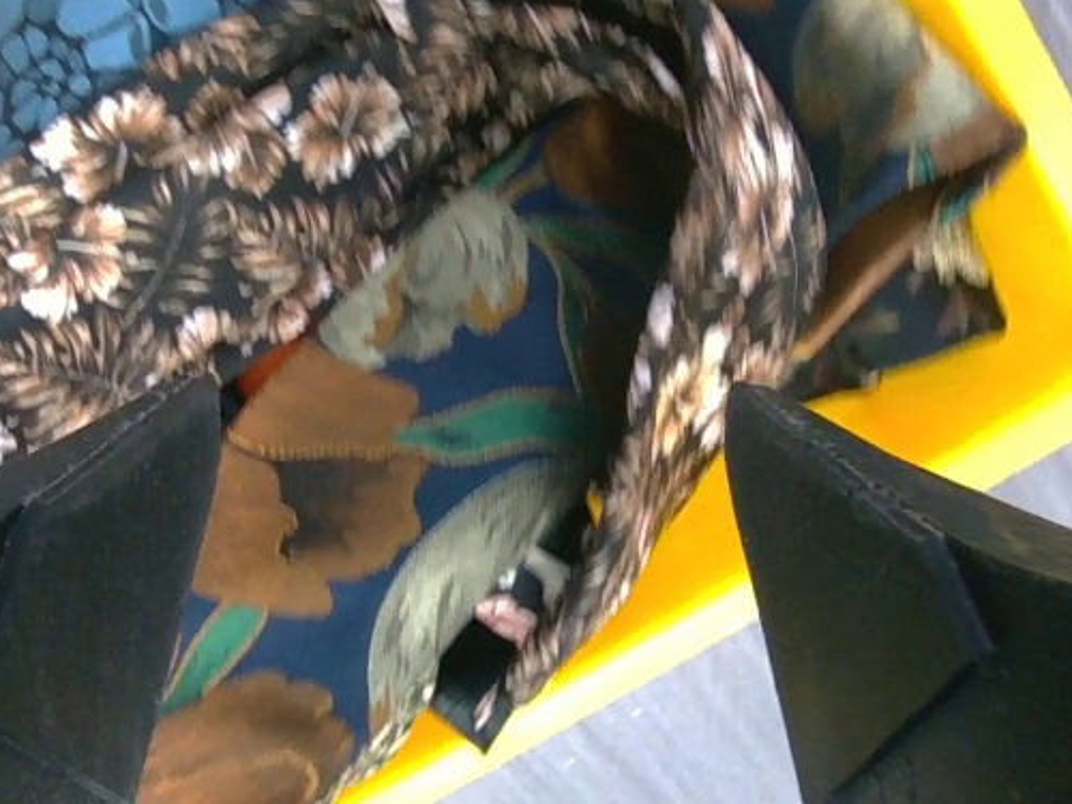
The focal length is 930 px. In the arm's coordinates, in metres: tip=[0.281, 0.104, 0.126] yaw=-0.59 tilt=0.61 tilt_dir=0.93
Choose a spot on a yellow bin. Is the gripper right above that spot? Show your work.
Yellow bin: at (974, 412)
Where the gripper would land: (465, 334)
Offset right in the image: about 0.121 m
Offset up in the image: about -0.027 m
Image right, in the arm's axes = (cos(yaw), sin(yaw)) = (cos(-0.59), sin(-0.59)) = (0.831, -0.556)
Image up, in the arm's axes = (-sin(yaw), cos(yaw)) = (0.556, 0.831)
Move = offset right * image right + offset up * image up = 0.121 * (0.831, -0.556) + (-0.027) * (0.556, 0.831) = (0.086, -0.090) m
New position = tip + move = (0.281, 0.104) + (0.086, -0.090) = (0.367, 0.014) m
Distance to move = sqrt(0.086^2 + (-0.090)^2) = 0.124 m
Lined up (within 0.02 m)? 0.124 >= 0.02, so no
